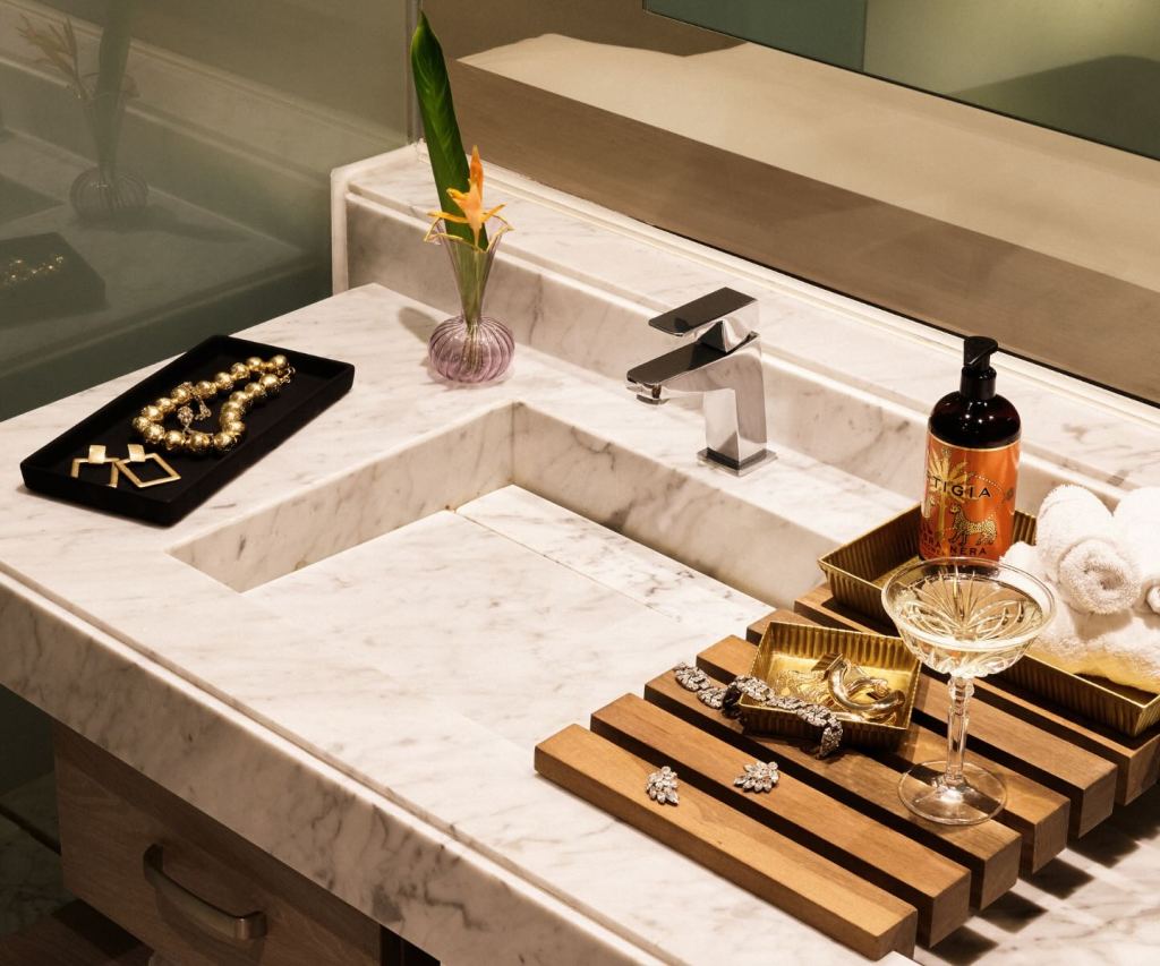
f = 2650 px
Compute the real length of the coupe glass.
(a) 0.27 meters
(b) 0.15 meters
(b)
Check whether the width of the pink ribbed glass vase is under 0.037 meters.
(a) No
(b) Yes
(a)
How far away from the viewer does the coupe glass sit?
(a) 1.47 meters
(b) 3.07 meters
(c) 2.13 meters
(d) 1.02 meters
(a)
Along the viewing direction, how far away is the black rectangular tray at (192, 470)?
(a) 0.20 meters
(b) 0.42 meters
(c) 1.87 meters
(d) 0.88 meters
(c)
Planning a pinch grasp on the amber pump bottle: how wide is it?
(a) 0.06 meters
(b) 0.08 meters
(a)
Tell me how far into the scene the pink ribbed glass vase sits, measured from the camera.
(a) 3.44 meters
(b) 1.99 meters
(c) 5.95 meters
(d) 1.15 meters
(b)
